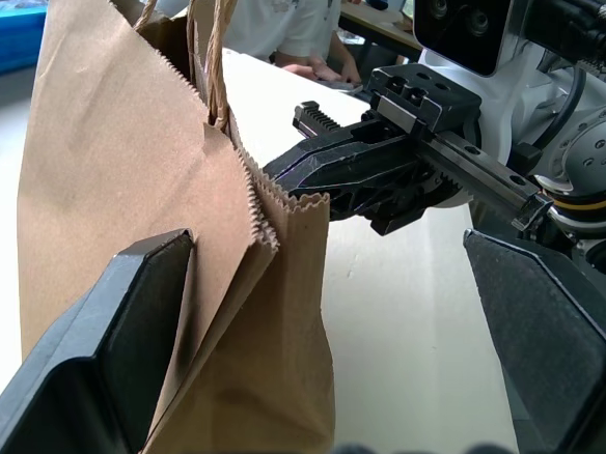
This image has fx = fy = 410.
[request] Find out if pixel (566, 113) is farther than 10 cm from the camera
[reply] Yes.
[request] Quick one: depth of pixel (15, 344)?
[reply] 0.173 m.
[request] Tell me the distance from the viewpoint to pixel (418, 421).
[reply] 0.220 m.
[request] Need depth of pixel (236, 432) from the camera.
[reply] 0.109 m.
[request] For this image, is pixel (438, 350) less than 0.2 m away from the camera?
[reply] No.
